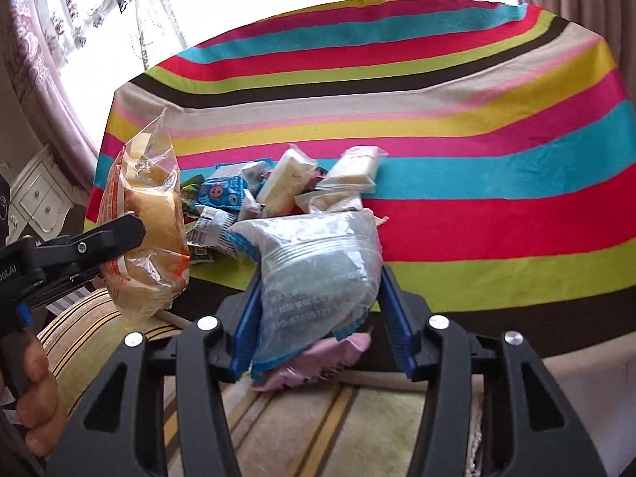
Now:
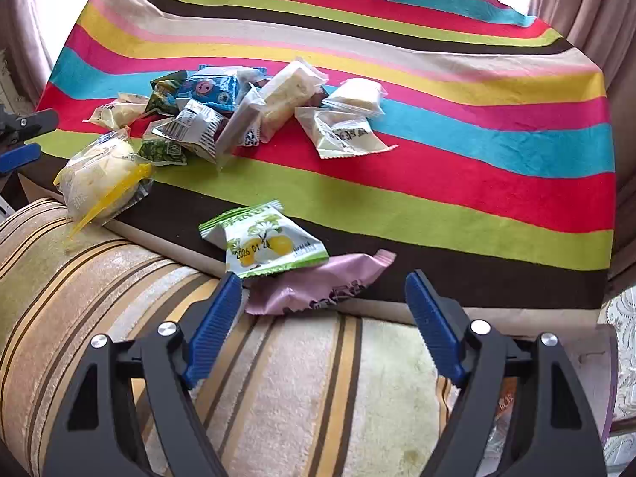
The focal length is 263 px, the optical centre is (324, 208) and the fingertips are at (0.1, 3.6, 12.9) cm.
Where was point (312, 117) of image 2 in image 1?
[308, 205]
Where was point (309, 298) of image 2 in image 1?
[301, 376]
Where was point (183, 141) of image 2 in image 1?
[204, 245]
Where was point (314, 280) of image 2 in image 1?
[304, 363]
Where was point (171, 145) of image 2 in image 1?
[197, 247]
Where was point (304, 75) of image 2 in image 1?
[297, 164]
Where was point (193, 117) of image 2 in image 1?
[208, 223]
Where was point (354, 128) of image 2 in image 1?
[346, 208]
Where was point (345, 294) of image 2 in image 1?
[333, 372]
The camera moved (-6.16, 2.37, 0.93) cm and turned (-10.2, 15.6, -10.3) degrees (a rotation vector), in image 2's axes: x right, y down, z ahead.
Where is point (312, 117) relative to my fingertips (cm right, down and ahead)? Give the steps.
In image 1: (308, 205)
Lens distortion: small
Without the rotation = (308, 205) rotated by (10.2, -15.6, 10.3) degrees = (237, 146)
Shift in x = 237 − 312 = -75 px
Pixels from centre = 237 − 324 = -87 px
Depth = (focal length × move right − pixels from centre × move ahead) / shift = (263 × (-6.16) − (-87) × 0.93) / (-75) = (-1620.08 − (-80.91)) / (-75) = -1539.17 / (-75) = 20.5 cm
Right of the camera ≈ -1.0 cm
Down from the camera ≈ -7.4 cm
Offset = (right, down, depth) − fingertips = (-1.0, -7.4, 20.5) − (0.1, 3.6, 12.9) = (-1.1, -11.0, 7.6) cm
Would the fingertips close on that exact spot? no
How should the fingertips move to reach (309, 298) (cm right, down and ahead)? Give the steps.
In image 1: (301, 376)
Lens distortion: large, but it mostly cancels out here
Without the rotation = (301, 376) rotated by (10.2, -15.6, 10.3) degrees = (205, 313)
Shift in x = 205 − 309 = -104 px
Pixels from centre = 205 − 324 = -119 px
Depth = (focal length × move right − pixels from centre × move ahead) / shift = (263 × (-6.16) − (-119) × 0.93) / (-104) = (-1620.08 − (-110.67)) / (-104) = -1509.41 / (-104) = 14.5 cm
Right of the camera ≈ -0.9 cm
Down from the camera ≈ 5.2 cm
Offset = (right, down, depth) − fingertips = (-0.9, 5.2, 14.5) − (0.1, 3.6, 12.9) = (-1.0, 1.6, 1.6) cm
Would the fingertips close on that exact spot? no
